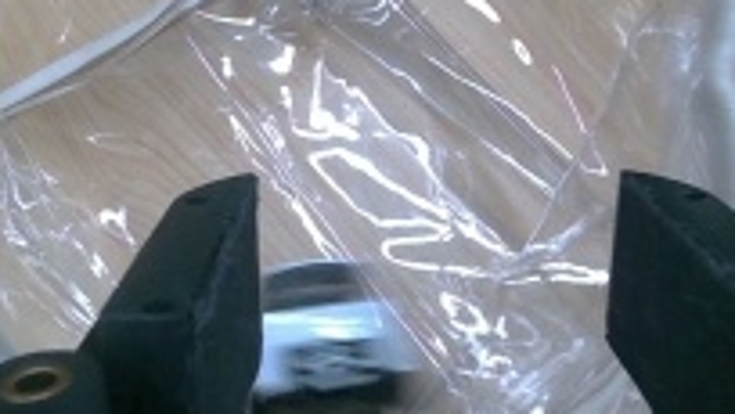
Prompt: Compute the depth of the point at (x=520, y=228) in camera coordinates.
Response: About 31.5 centimeters.

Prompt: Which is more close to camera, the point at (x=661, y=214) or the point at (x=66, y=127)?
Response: Closer: the point at (x=661, y=214)

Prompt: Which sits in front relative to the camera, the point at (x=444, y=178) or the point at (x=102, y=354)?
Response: The point at (x=102, y=354), I think.

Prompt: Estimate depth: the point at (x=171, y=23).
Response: It's 33.6 centimeters away.

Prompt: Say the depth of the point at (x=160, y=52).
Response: It's roughly 33.1 centimeters from the lens.

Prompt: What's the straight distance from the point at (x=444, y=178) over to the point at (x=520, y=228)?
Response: ~3.7 centimeters

